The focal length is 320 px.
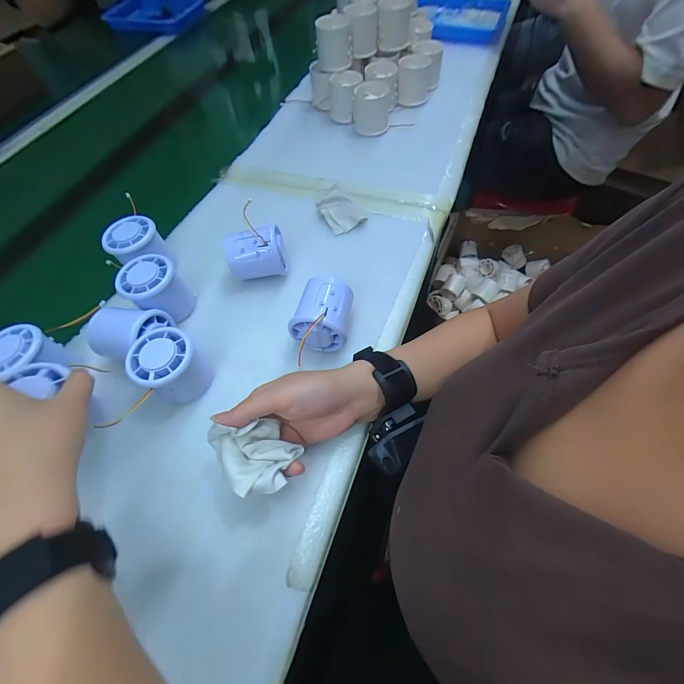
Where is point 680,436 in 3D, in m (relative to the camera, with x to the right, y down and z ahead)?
(0.111, 0.031, 0.106)

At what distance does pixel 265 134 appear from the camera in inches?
20.79

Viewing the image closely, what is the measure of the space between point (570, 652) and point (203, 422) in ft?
0.94

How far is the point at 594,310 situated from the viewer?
0.563 ft

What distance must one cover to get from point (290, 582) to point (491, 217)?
92.0 centimetres

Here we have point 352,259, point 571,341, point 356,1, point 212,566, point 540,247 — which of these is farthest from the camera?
point 540,247

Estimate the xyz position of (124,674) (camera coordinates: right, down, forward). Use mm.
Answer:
(-101, 154, 150)

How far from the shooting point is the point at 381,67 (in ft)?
1.71

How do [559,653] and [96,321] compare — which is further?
[96,321]

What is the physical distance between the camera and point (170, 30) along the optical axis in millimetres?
765

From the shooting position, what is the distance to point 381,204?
43.0 cm

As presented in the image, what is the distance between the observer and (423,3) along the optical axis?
728mm

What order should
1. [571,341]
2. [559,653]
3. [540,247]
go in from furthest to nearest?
[540,247] → [571,341] → [559,653]

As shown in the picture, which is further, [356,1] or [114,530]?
[356,1]

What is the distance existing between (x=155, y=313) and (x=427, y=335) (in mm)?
268

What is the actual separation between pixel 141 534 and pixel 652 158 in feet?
5.70

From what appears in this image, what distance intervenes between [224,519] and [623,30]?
96.6 cm

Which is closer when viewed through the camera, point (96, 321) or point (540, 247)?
point (96, 321)

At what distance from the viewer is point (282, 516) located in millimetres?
260

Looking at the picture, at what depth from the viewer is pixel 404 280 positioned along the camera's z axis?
372mm

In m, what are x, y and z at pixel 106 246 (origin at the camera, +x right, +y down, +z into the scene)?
(-0.252, -0.102, 0.347)

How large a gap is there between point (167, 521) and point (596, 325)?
12.97 inches

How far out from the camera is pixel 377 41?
1.759 feet
